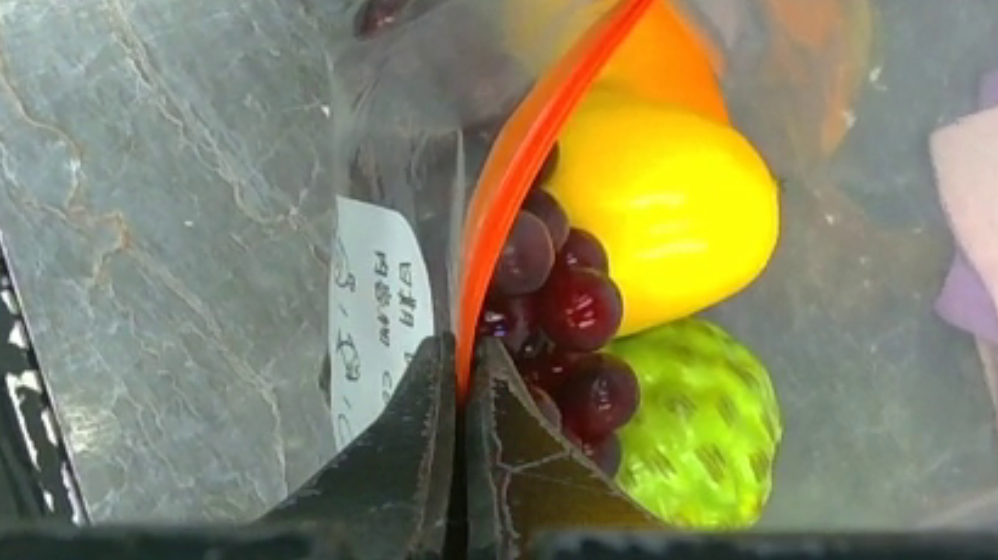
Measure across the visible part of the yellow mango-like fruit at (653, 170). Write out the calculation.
Physical span ≈ 5.8 cm
Endpoints: (612, 89), (719, 300)
Span in the image = √((719 − 612)² + (300 − 89)²) = 237 px
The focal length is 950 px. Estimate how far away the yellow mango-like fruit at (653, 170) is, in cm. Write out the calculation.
Distance from the camera = focal length × physical span / span in the image = 950 × 5.8 / 237 = 23.2 cm
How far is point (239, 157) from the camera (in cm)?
35.0
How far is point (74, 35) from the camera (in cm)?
33.3
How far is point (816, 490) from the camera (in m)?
0.428
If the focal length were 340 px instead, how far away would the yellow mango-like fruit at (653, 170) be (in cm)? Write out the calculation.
Distance from the camera = focal length × physical span / span in the image = 340 × 5.8 / 237 = 8.3 cm
